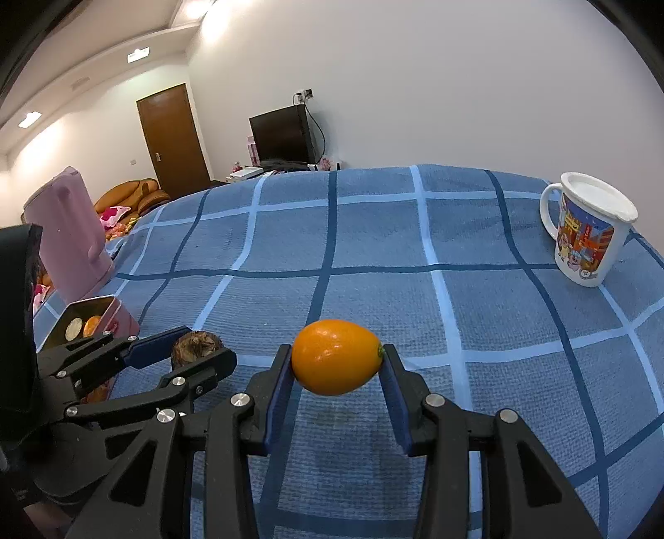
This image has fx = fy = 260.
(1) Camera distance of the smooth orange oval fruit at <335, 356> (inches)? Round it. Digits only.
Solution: 4
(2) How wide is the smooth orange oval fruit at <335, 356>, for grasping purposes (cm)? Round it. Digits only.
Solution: 4
